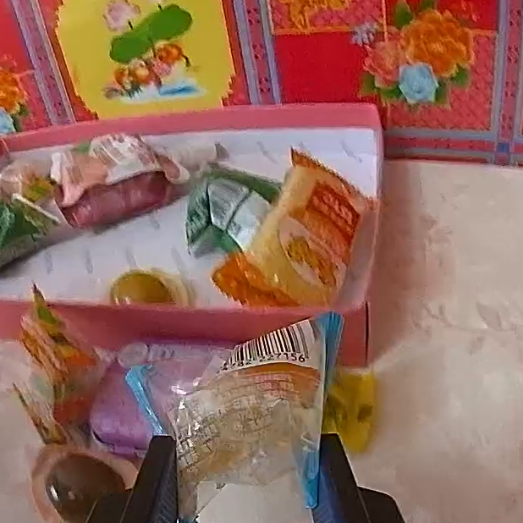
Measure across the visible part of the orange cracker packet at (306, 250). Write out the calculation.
Real size ~ 3.9 cm
Edge pixels: (262, 222), (345, 275)
Size in the image = sqrt((345 - 262)**2 + (275 - 222)**2) = 98 px
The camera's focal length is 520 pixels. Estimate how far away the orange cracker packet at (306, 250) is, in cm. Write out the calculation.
Depth = focal length * real size / size in the image = 520 * 3.9 / 98 = 20.7 cm
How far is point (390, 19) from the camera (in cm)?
24.3
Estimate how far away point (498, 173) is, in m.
0.271
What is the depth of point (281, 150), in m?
0.311
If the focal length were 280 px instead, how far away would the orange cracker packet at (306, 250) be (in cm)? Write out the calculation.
Depth = focal length * real size / size in the image = 280 * 3.9 / 98 = 11.1 cm
